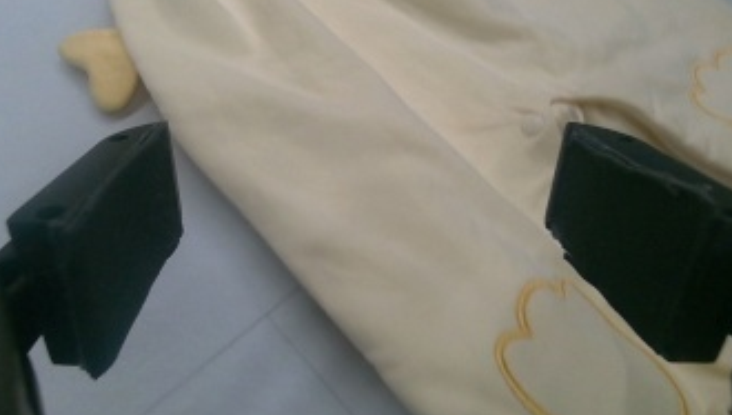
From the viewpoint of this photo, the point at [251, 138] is 181 mm away.
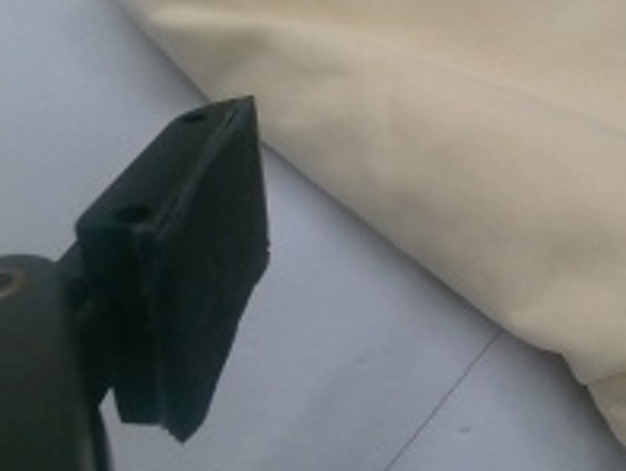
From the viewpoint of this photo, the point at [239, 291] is 102 mm away.
